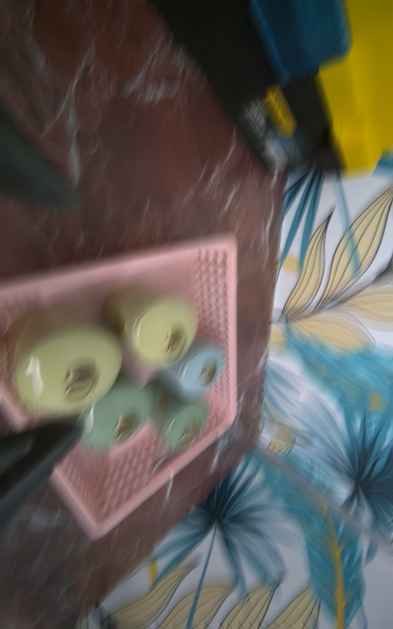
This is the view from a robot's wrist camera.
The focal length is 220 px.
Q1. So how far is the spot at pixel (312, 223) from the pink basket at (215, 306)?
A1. 28.6cm

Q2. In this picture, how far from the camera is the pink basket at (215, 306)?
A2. 33.7cm

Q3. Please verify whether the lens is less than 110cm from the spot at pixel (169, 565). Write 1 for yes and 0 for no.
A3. 1

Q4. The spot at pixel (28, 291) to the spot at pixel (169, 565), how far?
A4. 79.5cm

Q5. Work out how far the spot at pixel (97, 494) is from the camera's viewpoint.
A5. 32.2cm

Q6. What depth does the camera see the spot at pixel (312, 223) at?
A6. 45.2cm

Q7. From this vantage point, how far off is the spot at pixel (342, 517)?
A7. 64.0cm

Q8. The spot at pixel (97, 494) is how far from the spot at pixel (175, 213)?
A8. 41.7cm

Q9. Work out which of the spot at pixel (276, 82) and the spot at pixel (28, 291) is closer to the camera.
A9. The spot at pixel (28, 291)

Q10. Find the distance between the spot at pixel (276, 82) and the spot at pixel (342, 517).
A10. 98.2cm

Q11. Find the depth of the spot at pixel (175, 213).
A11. 30.5cm

